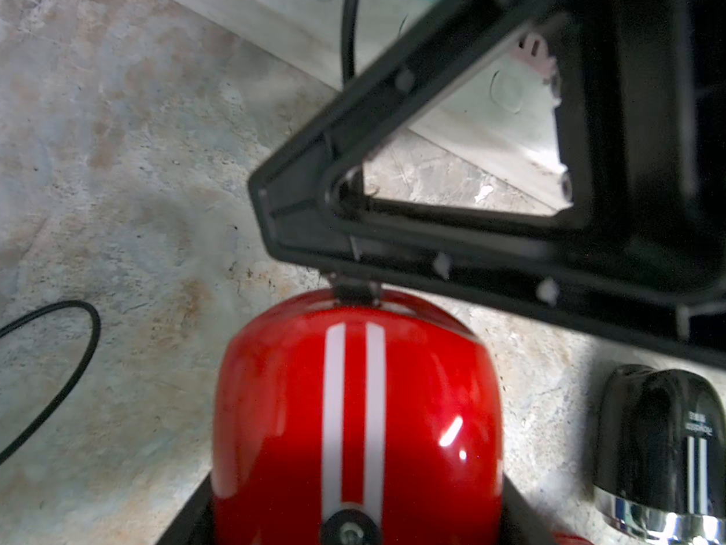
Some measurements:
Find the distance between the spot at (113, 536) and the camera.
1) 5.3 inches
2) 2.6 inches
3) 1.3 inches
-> 1)
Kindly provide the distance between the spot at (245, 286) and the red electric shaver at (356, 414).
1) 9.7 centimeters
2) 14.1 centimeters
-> 1)
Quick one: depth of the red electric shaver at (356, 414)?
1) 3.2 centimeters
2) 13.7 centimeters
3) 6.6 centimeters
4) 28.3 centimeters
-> 3)
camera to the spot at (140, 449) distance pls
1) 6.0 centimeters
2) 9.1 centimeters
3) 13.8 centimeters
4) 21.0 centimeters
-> 3)
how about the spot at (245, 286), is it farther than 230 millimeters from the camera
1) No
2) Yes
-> 1)
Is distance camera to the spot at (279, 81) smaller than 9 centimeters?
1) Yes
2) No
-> 2)
